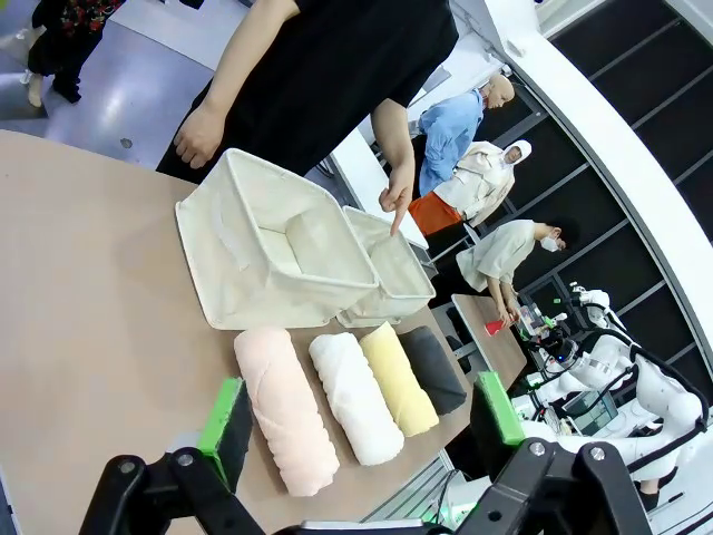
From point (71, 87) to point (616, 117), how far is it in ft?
14.632

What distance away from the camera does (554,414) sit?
2242mm

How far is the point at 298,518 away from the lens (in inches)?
16.78

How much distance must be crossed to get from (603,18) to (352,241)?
4.599 meters

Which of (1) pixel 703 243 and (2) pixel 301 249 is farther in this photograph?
(1) pixel 703 243

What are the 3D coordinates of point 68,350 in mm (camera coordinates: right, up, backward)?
(-280, -74, -321)

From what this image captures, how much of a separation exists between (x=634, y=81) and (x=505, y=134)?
1.615 meters

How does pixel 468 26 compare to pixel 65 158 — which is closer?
pixel 65 158

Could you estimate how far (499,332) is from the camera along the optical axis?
2.496 meters

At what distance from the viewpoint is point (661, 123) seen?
3.080m

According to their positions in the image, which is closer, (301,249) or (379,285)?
(379,285)

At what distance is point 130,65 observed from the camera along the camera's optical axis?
1.851 m

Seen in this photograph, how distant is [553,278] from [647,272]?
1071mm

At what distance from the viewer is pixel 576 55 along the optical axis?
3.439m

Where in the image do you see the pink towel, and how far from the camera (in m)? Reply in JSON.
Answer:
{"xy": [283, 409], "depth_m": 0.452}

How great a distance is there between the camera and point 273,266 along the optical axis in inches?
18.13

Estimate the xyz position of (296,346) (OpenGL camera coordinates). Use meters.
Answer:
(-0.092, -0.113, -0.628)

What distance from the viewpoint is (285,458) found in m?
0.432
